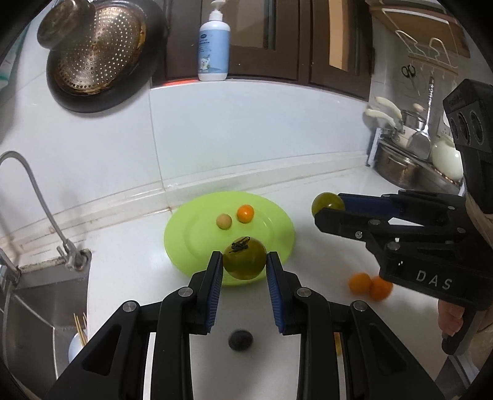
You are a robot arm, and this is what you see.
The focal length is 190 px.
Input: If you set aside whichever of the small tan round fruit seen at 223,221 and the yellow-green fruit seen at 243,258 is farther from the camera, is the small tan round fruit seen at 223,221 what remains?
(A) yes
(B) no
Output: B
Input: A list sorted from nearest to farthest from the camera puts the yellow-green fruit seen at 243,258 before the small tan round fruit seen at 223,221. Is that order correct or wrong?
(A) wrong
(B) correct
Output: B
